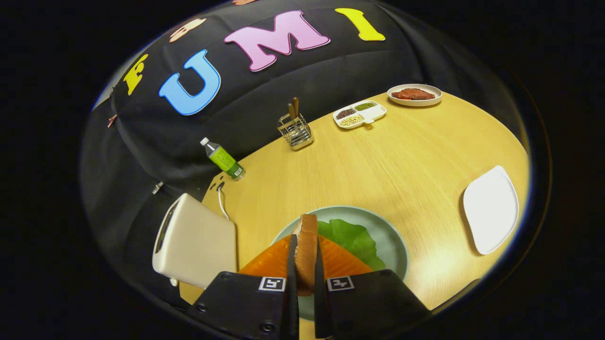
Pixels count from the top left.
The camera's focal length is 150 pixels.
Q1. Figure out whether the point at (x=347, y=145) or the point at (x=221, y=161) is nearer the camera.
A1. point at (x=347, y=145)

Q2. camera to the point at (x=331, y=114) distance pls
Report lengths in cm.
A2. 53.6

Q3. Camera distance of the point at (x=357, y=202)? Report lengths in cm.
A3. 23.5

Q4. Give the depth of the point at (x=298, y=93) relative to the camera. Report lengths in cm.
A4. 51.8

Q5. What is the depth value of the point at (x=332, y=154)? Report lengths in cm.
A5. 35.8

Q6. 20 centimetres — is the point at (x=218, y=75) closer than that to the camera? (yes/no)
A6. No

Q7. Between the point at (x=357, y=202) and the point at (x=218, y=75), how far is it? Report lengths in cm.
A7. 68.3

